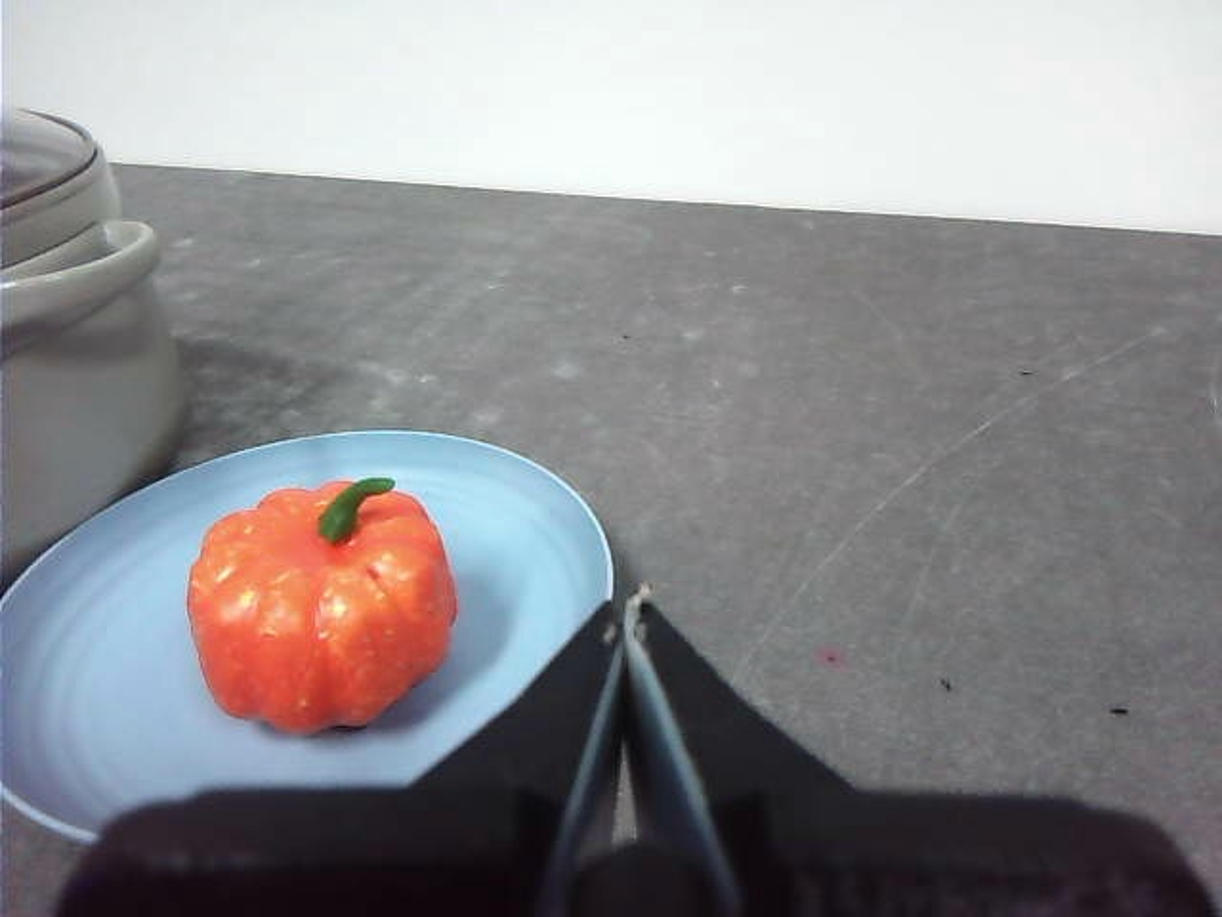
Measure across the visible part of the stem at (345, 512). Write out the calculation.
Real size: about 2.3 cm
Endpoints: (323, 537), (377, 478)
Apparent size = sqrt((377 - 323)^2 + (537 - 478)^2) = 80 px
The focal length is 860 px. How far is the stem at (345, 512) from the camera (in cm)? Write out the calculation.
Depth = focal length * real size / apparent size = 860 * 2.3 / 80 = 24.7 cm
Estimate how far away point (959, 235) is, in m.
0.669
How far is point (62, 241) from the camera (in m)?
0.292
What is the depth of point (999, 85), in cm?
65.4
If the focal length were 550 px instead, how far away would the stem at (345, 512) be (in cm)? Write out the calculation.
Depth = focal length * real size / apparent size = 550 * 2.3 / 80 = 15.8 cm
